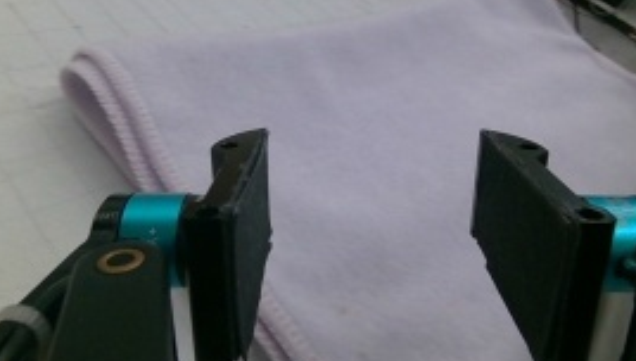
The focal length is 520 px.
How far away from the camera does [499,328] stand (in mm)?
175

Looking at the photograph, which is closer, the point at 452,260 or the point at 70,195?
the point at 70,195

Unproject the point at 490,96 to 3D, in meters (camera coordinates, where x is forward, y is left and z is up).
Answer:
(0.291, -0.098, 0.048)

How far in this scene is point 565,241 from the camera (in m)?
0.07

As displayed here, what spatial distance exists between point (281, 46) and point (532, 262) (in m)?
0.18

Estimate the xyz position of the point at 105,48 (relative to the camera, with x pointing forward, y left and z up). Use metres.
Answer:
(0.189, 0.079, 0.049)

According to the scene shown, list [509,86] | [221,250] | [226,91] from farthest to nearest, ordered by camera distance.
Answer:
1. [509,86]
2. [226,91]
3. [221,250]

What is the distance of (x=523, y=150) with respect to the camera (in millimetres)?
93

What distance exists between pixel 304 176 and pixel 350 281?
4.7 centimetres

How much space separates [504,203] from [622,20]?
11.354 ft

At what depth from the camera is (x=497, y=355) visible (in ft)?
0.55

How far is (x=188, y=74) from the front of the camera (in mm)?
203

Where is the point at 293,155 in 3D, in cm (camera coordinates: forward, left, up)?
(20.4, 1.0, 1.0)

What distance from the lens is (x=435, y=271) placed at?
0.18m

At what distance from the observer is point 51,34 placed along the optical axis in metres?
0.23

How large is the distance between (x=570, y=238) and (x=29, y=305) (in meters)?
0.07

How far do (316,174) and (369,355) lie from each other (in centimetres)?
7.5

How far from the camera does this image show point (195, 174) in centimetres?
17.9

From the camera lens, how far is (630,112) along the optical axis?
1.100 feet

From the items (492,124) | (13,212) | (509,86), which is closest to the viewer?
(13,212)

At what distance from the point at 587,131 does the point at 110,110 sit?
26.2 centimetres

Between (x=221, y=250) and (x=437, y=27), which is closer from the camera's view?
(x=221, y=250)

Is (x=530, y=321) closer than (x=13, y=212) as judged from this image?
Yes
